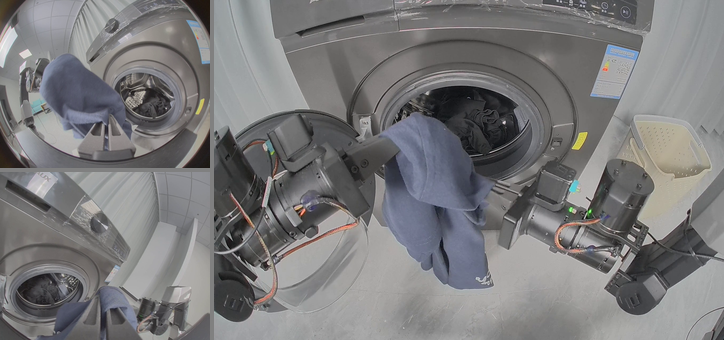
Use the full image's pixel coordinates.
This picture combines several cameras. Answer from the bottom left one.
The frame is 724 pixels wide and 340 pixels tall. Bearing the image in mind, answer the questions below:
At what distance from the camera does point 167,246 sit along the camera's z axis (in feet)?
6.998

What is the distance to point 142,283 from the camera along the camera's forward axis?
2260 millimetres

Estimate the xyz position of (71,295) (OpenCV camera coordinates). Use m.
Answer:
(-0.185, 0.226, 0.375)

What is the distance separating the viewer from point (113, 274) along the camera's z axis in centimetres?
43.0

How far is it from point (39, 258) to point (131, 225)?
1.401 m

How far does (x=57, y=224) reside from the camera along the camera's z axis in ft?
0.472

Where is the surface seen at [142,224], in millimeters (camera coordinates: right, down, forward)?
(859, -708, 1572)

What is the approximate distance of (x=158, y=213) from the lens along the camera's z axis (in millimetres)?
2126

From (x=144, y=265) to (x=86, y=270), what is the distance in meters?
2.522

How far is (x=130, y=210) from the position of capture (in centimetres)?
108.6

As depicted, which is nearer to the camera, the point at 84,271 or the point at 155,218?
the point at 84,271

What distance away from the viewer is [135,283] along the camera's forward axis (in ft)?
7.729

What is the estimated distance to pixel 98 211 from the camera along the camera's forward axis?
20.2cm

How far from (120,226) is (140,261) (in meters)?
1.789

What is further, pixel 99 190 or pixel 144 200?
pixel 144 200

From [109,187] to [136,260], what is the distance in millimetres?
2064

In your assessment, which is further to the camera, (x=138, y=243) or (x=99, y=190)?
(x=138, y=243)
